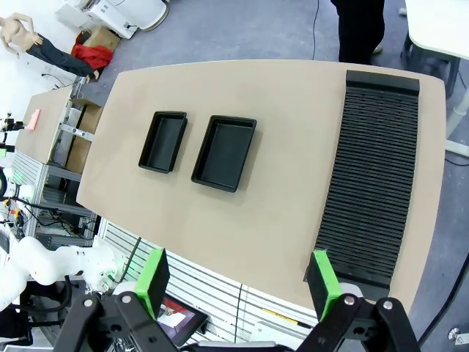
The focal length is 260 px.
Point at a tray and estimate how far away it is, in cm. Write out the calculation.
Location: (165, 135)
Edge pixels: (154, 170), (172, 111)
Apparent span = √((172 − 154)² + (170 − 111)²) = 62 px
Real span ≈ 19.0 cm
Depth = focal length × real span ÷ apparent span = 260 × 19.0 ÷ 62 = 79.7 cm
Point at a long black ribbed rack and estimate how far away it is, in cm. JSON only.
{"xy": [362, 227], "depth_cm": 48.5}
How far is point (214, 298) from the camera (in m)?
0.76
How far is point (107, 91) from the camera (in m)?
2.59
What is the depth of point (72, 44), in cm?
276.7
